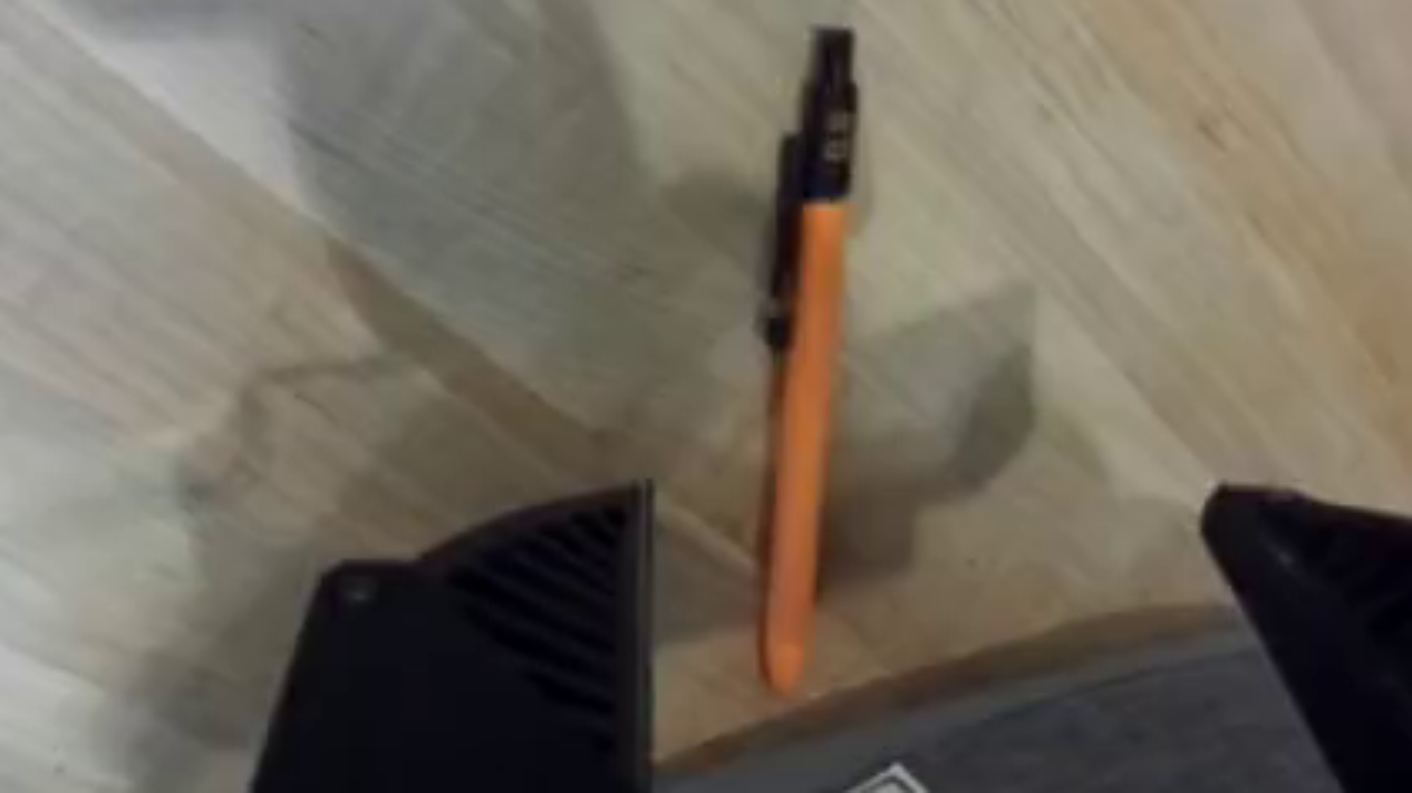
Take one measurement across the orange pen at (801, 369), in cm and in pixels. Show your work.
True size ≈ 14.4 cm
Opposite edges: (777, 690), (827, 26)
Size in pixels = √((827 - 777)² + (690 - 26)²) = 666 px
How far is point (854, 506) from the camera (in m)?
0.280
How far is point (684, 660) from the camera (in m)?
0.273
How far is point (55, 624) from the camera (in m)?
0.216
